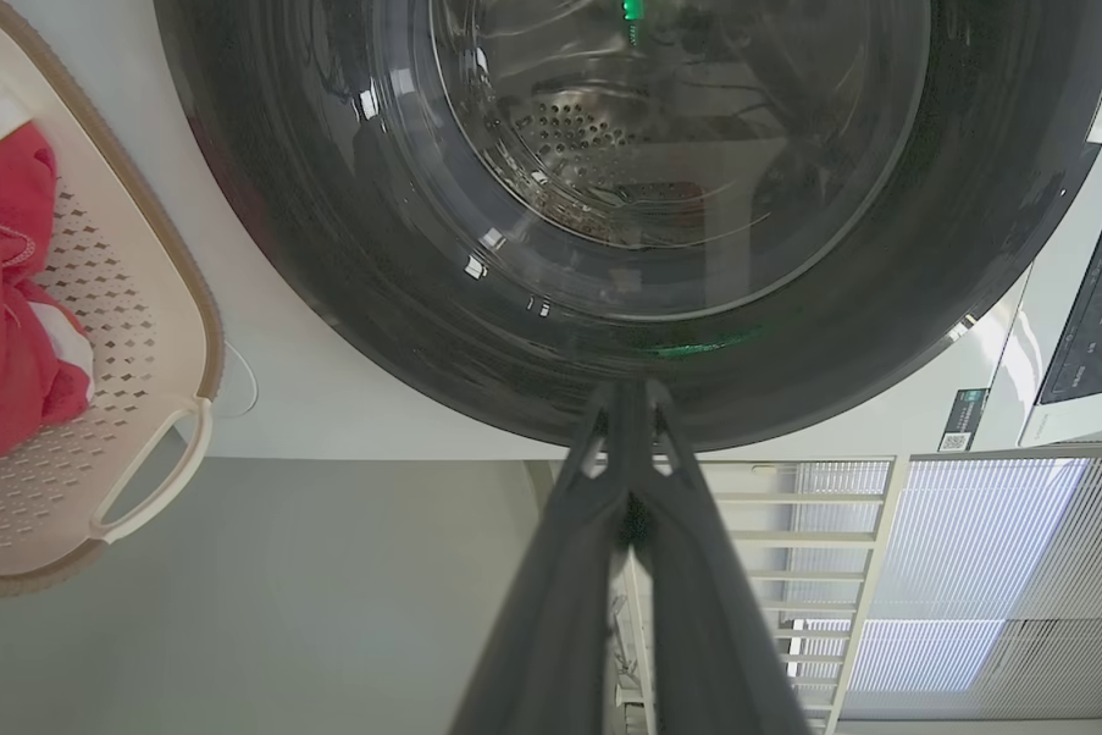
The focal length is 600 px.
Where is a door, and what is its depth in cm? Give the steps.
Location: (1018, 181)
Opposite edges: (208, 162), (1089, 162)
Size in pixels = 1089 - 208 = 881 px
Physical size ~ 46.9 cm
Depth = focal length * physical size / size in pixels = 600 * 46.9 / 881 = 31.9 cm
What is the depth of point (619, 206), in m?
0.39
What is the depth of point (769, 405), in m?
0.39
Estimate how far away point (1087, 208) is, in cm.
34.7
